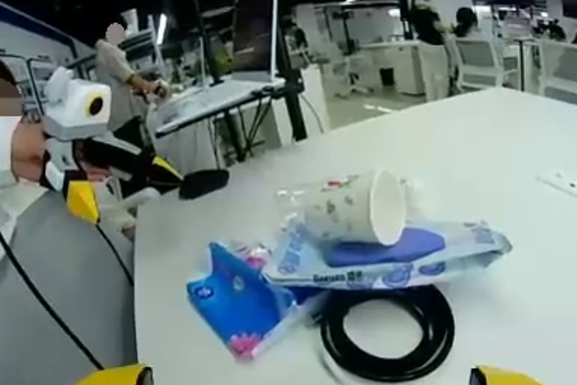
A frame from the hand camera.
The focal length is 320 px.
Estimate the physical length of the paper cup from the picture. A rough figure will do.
Estimated 10 cm.
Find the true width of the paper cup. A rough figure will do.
6 cm, roughly.
